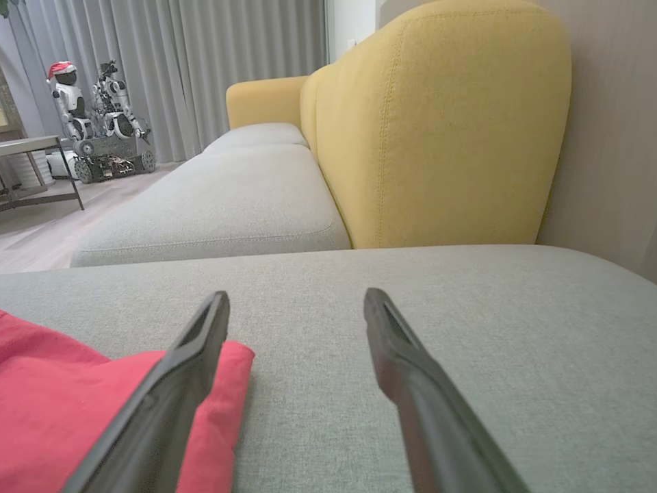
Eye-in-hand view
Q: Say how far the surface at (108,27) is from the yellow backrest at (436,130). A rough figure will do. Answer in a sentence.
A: Taking depth into account, the surface at (108,27) and the yellow backrest at (436,130) are 154 inches apart.
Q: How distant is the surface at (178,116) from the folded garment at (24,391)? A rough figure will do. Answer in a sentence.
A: Taking depth into account, the folded garment at (24,391) and the surface at (178,116) are 152 inches apart.
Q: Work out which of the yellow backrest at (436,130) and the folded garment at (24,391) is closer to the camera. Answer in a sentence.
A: Between the yellow backrest at (436,130) and the folded garment at (24,391), the one closer to the camera is the folded garment.
